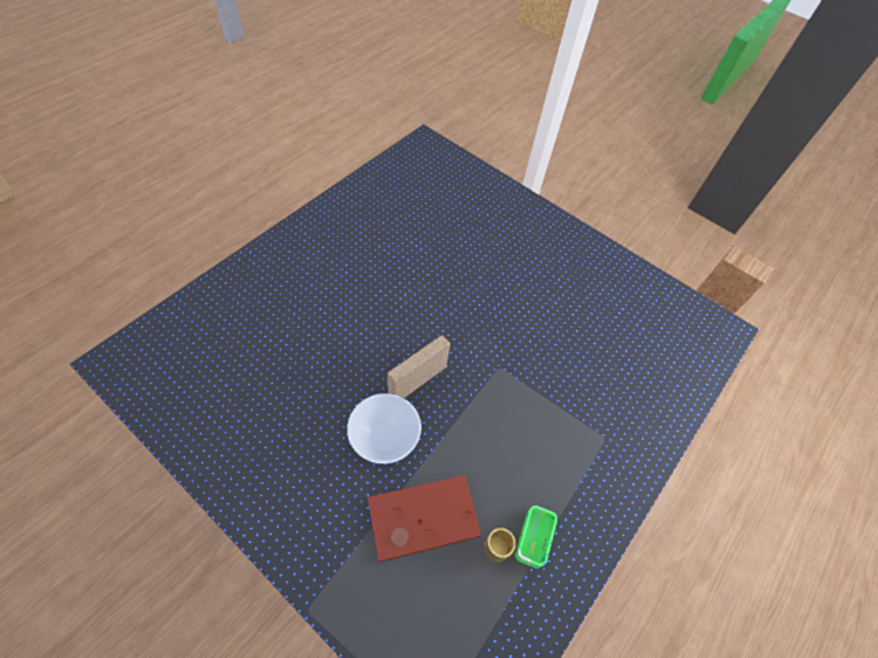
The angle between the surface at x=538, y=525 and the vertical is 90 deg.
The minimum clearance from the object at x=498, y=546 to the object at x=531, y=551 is 13 mm.
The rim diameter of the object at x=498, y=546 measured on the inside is 46 mm.
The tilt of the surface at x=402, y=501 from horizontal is 2 deg.
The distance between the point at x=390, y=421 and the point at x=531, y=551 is 397 mm.
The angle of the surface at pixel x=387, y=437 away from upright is 90 deg.
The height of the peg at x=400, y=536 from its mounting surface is 7 mm.
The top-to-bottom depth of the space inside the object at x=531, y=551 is 28 mm.
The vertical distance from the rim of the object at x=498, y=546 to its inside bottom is 61 mm.
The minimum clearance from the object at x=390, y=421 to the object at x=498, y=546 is 223 mm.
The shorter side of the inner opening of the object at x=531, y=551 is 49 mm.
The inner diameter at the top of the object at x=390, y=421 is 148 mm.
